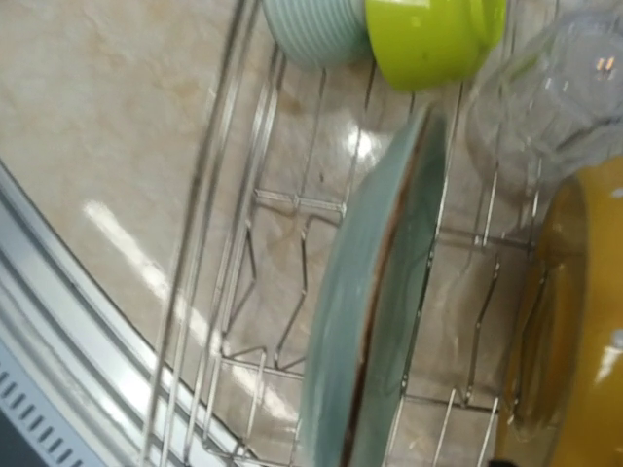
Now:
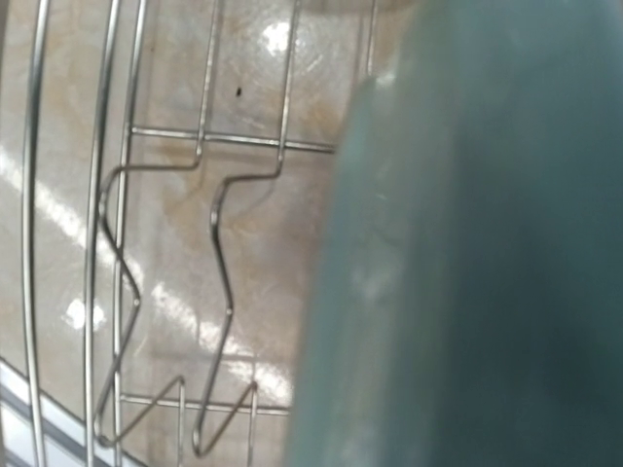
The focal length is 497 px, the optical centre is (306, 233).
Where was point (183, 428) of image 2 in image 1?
[255, 396]
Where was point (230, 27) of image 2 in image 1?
[319, 137]
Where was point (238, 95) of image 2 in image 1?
[321, 179]
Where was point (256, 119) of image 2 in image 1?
[330, 194]
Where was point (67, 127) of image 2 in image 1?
[212, 187]
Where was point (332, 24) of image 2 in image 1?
[383, 140]
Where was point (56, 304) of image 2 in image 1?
[186, 298]
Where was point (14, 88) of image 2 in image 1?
[181, 158]
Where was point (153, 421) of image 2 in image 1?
[235, 388]
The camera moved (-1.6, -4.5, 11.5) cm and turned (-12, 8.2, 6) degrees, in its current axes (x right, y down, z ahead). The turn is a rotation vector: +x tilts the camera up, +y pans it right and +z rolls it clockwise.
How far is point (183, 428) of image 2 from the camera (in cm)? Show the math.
Same point in image 1: (255, 396)
Lens distortion: too large to triangulate
Depth: about 22.3 cm
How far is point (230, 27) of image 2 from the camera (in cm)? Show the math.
Same point in image 1: (319, 137)
Lens distortion: too large to triangulate
Depth: about 19.8 cm
